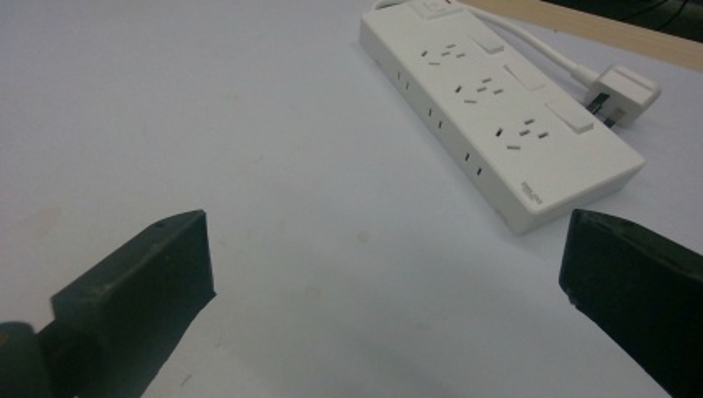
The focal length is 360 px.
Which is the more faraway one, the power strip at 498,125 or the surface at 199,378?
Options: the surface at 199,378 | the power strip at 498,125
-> the power strip at 498,125
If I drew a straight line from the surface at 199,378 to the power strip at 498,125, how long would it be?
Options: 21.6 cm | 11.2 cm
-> 21.6 cm
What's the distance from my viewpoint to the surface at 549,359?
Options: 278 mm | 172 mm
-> 172 mm
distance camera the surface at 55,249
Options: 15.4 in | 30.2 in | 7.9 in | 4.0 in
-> 7.9 in
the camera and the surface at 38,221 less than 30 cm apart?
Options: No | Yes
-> Yes
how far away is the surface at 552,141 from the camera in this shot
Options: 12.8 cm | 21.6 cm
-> 21.6 cm
